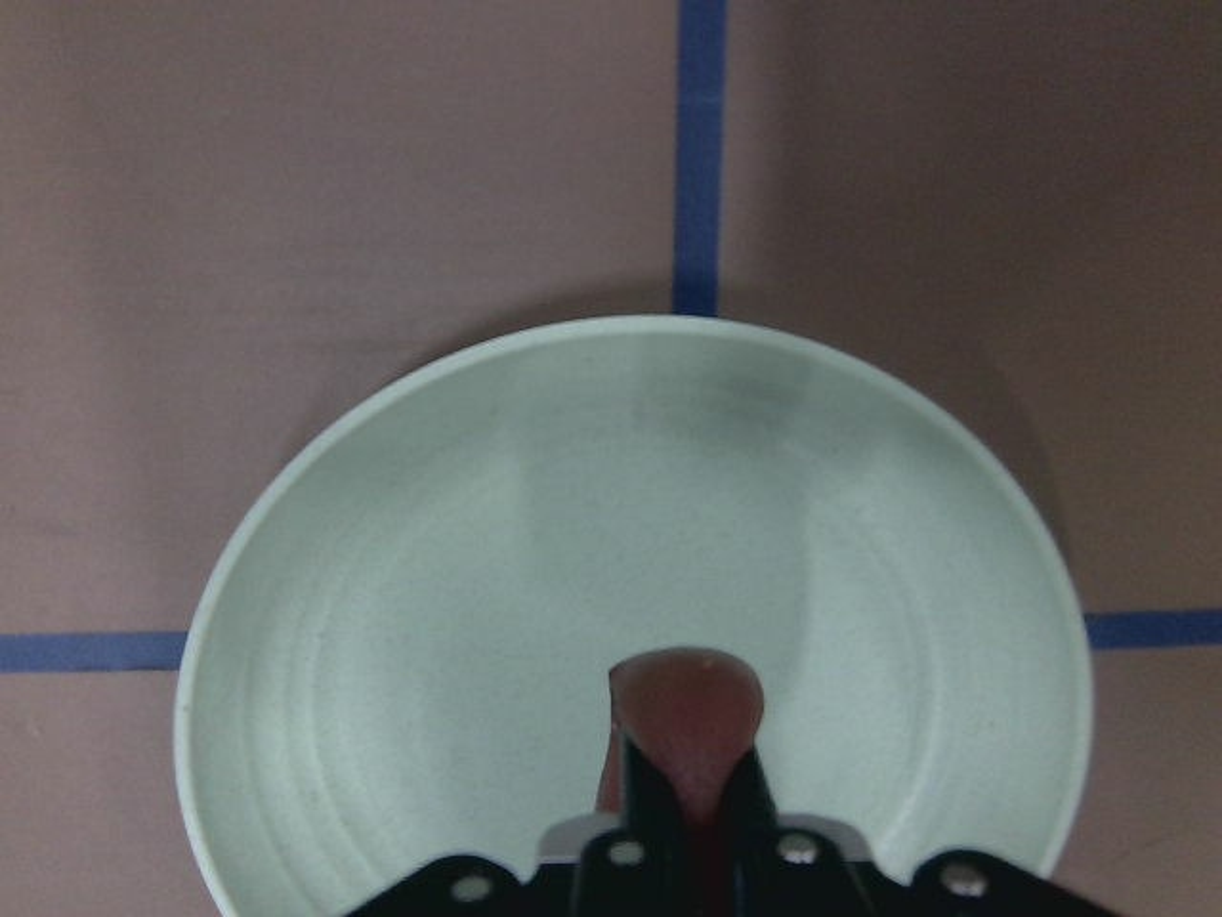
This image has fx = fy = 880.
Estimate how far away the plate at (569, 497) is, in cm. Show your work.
Real span ~ 18.1 cm
Opposite edges: (191, 632), (1068, 581)
Span in the image = sqrt((1068 - 191)**2 + (632 - 581)**2) = 878 px
Depth = focal length * real span / span in the image = 880 * 18.1 / 878 = 18.1 cm
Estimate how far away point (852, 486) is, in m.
0.198
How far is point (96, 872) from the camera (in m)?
0.224
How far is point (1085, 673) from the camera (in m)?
0.191
